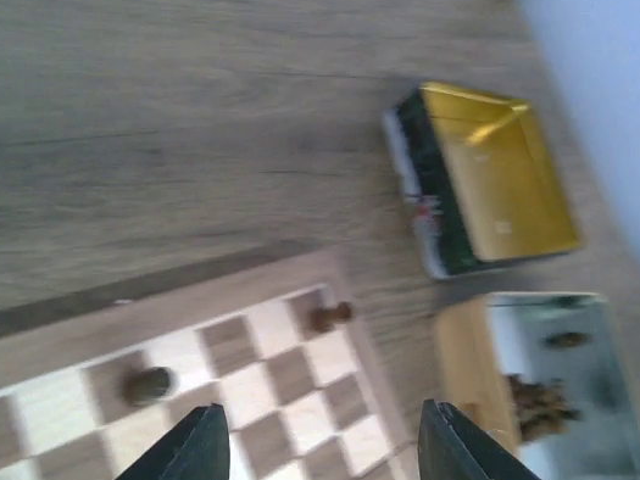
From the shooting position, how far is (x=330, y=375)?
11.91 inches

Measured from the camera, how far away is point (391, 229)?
413 millimetres

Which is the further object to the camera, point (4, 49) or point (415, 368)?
point (415, 368)

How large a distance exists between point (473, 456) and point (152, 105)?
1.057 ft

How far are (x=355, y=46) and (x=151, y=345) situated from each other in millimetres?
354

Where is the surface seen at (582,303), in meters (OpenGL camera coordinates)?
(0.256, -0.063, -0.460)

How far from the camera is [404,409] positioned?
354 mm

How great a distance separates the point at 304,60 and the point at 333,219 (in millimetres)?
152

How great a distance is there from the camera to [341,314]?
28.8 centimetres

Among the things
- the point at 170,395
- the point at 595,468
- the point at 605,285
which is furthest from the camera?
the point at 605,285

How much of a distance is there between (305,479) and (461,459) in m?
0.230

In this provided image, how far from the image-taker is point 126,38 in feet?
1.111

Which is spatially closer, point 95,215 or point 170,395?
point 170,395

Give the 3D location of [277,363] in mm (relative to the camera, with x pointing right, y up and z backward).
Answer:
(-26, -75, -286)

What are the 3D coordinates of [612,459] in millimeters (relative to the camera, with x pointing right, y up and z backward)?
(274, -206, -434)

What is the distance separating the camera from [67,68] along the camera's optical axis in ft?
1.008

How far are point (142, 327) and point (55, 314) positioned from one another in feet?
0.158

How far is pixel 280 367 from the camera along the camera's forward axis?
0.940 feet

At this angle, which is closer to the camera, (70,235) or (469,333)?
(70,235)

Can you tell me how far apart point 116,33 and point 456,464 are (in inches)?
14.11

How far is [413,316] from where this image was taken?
0.392 meters

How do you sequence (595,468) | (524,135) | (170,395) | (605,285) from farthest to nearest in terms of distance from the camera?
1. (605,285)
2. (524,135)
3. (595,468)
4. (170,395)

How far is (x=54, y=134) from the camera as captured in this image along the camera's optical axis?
0.945 feet
